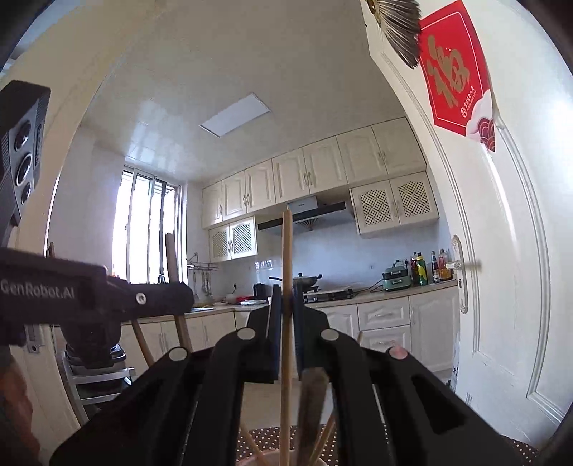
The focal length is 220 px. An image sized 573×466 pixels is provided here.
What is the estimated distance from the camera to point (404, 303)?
139.2cm

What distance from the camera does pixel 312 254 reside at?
7.683ft

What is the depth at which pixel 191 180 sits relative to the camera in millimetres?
2601

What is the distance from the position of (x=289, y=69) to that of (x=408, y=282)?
5.967ft

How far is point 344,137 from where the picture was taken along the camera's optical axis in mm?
1974

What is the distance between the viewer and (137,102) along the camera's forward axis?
4.013 feet

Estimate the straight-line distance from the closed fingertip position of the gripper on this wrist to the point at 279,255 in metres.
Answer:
2.41

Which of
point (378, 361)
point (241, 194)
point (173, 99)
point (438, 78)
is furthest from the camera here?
point (241, 194)

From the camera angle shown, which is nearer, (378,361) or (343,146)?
(378,361)

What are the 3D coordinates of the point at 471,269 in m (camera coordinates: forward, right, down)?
(0.459, 0.528, 0.095)

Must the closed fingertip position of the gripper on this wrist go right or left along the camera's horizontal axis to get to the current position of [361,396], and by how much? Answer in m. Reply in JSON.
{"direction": "right", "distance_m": 0.021}

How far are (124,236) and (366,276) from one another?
245.6 cm

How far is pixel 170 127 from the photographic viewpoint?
63.55 inches

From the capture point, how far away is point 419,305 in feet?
4.37

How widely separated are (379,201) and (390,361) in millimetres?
1988

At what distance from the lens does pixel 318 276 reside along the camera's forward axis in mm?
2077

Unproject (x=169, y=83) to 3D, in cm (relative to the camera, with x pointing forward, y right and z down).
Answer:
(115.9, -82.7, -108.9)

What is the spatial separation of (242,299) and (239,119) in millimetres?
1917

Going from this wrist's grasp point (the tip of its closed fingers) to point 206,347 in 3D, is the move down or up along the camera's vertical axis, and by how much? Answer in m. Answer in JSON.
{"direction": "down", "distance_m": 0.919}

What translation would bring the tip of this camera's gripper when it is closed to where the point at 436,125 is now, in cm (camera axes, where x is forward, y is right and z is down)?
(37.9, 46.5, -37.6)

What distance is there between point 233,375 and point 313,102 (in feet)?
6.31

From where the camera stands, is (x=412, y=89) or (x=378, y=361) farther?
(x=412, y=89)

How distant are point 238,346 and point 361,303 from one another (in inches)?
65.38

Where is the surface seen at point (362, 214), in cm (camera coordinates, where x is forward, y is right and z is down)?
(191.1, 69.1, -18.3)

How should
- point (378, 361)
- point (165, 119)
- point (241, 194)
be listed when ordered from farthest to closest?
point (241, 194), point (165, 119), point (378, 361)

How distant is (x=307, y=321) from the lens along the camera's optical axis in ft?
0.30

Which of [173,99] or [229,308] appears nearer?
[173,99]
